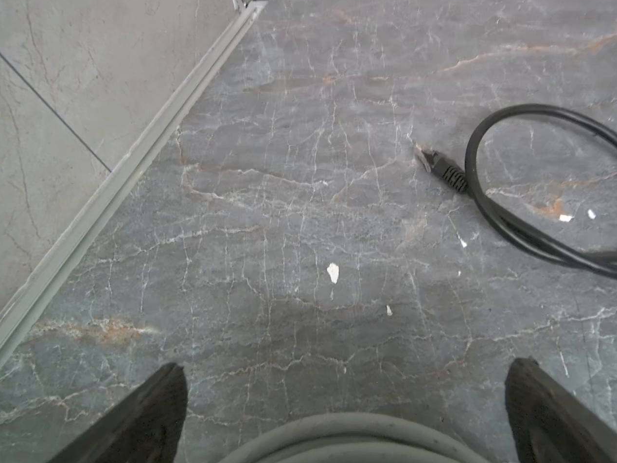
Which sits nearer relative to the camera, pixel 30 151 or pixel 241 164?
pixel 241 164

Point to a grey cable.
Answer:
(349, 448)

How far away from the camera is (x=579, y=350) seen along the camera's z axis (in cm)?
13.5

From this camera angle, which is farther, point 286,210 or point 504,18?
point 504,18

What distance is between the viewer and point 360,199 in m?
0.193

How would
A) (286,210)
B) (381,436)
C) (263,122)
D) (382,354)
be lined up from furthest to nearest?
(263,122)
(286,210)
(382,354)
(381,436)

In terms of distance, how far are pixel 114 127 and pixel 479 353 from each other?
1.051ft

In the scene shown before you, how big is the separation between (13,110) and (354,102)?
23.2cm

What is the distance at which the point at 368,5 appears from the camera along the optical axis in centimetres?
30.4

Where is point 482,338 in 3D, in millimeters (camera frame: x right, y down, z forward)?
(79, 45, 145)

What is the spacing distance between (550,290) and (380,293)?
8.1 centimetres

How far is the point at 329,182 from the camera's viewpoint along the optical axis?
8.03 inches

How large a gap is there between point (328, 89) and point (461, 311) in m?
0.180

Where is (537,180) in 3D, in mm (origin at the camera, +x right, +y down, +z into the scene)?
(135, -28, 176)

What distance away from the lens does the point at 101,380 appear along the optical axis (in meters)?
0.172

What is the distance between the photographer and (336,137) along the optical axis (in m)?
0.221

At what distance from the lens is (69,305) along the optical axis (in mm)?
196

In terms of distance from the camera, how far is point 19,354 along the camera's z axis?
187mm
